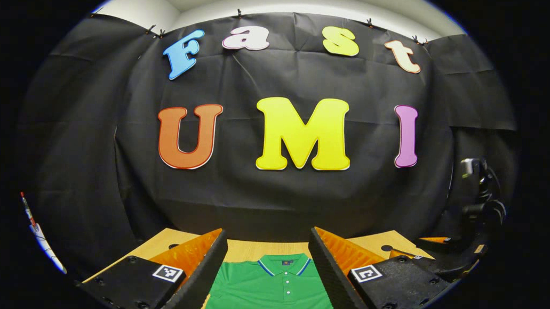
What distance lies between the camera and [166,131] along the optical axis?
592 millimetres

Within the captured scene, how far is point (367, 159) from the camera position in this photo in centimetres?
57.5

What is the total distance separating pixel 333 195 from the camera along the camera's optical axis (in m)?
0.566

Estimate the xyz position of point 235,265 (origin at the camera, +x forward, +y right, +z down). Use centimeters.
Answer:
(39.9, -11.8, 37.6)

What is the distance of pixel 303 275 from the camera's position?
1.125 ft

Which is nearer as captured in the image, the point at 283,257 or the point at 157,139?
the point at 283,257

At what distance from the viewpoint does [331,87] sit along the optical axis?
583mm

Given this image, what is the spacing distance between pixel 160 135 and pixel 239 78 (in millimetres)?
414

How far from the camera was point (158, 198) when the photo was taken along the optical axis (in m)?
0.583

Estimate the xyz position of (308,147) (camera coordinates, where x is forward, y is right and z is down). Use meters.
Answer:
(0.572, 0.112, -0.028)

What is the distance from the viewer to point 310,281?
0.315 m

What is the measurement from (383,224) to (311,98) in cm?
64.0

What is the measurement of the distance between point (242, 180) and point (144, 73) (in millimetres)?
801

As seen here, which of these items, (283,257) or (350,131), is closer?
(283,257)

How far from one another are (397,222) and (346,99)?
0.628 metres

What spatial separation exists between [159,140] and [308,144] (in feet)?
1.935

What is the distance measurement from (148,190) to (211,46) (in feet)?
2.617

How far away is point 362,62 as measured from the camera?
59.6 cm

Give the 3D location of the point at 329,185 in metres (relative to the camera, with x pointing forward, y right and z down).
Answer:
(0.566, 0.191, 0.120)

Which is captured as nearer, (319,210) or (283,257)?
(283,257)

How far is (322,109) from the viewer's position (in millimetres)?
573
